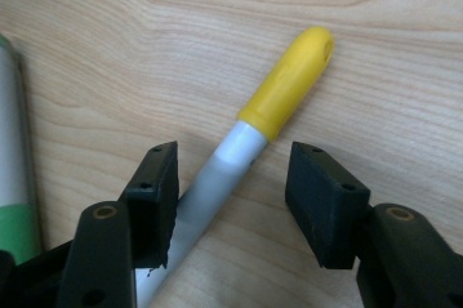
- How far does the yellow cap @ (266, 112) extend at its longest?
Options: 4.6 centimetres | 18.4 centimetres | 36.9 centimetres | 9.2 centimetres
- 4.6 centimetres
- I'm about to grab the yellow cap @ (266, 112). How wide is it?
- 1.5 centimetres
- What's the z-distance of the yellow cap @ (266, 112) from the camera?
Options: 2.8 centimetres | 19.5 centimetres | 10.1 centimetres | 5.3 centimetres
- 10.1 centimetres
